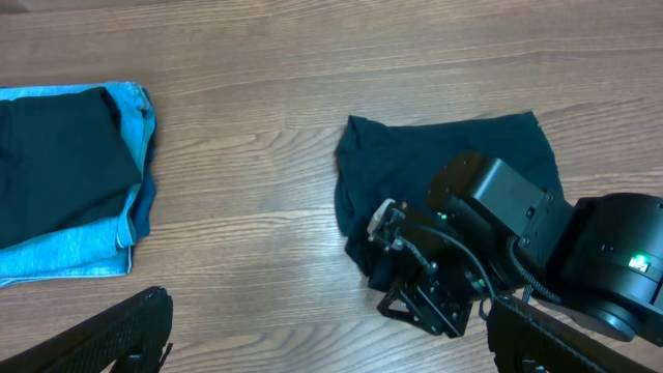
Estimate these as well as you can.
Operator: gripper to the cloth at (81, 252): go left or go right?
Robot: left
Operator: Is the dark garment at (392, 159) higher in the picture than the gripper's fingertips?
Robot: yes
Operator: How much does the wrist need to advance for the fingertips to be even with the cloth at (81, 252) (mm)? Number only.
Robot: 257
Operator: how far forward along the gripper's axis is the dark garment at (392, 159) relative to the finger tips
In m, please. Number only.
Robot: 0.399
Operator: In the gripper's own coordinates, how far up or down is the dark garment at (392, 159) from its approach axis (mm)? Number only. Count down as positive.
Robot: 111
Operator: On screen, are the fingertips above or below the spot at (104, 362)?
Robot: above
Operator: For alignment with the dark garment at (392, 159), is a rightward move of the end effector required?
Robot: yes
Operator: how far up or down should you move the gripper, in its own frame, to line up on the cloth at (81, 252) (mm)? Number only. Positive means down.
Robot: 177
